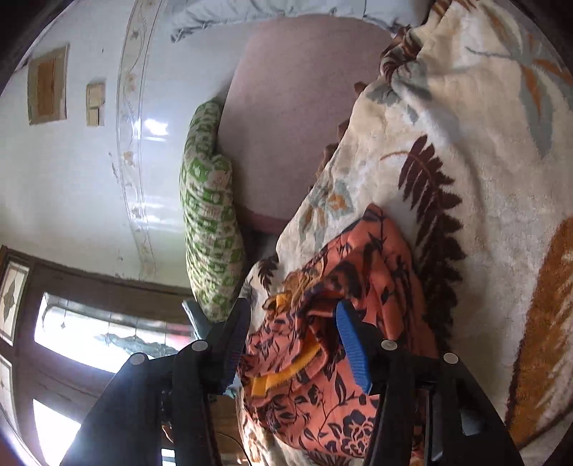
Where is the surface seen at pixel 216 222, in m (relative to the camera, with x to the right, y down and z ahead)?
(-0.154, -0.047, 0.441)

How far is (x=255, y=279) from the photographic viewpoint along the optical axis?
49.4cm

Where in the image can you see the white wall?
[90,179]

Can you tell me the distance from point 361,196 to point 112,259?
1.43 m

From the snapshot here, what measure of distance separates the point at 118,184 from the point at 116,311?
76.3 cm

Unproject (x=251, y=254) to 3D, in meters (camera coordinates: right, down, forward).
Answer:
(-0.106, 0.026, 0.591)

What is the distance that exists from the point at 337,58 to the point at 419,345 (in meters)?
0.36

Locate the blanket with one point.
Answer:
[484, 161]

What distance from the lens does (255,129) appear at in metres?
0.36

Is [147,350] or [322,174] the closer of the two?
[322,174]

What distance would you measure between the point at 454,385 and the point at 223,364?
86mm

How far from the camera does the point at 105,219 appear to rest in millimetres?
813

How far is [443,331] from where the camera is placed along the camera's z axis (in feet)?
0.43

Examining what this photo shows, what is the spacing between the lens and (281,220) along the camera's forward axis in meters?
0.50

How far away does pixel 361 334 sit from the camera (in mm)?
87

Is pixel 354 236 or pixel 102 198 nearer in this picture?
pixel 354 236

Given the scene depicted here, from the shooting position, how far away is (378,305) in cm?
14.6

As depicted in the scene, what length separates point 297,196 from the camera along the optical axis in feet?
1.45

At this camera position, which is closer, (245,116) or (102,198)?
(245,116)
